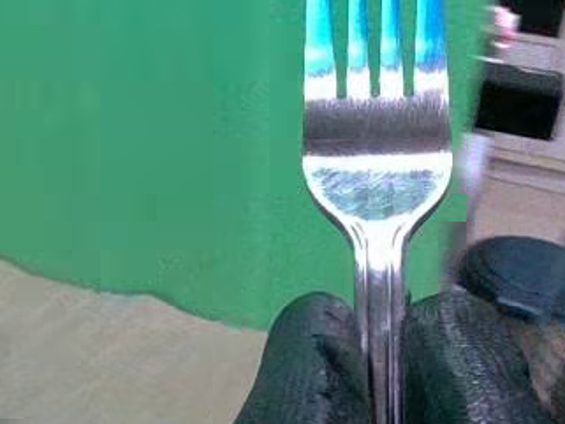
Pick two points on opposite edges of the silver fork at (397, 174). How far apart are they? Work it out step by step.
True size ≈ 2.5 cm
Edges: (305, 174), (451, 174)
Apparent size = 451 − 305 = 146 px
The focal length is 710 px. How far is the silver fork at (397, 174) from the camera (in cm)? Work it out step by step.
Distance from the camera = focal length × true size ÷ apparent size = 710 × 2.5 ÷ 146 = 12.2 cm
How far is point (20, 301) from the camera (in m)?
0.398
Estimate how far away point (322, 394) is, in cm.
7.1
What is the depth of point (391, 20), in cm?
12.8
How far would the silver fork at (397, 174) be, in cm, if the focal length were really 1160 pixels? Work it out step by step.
Distance from the camera = focal length × true size ÷ apparent size = 1160 × 2.5 ÷ 146 = 19.9 cm
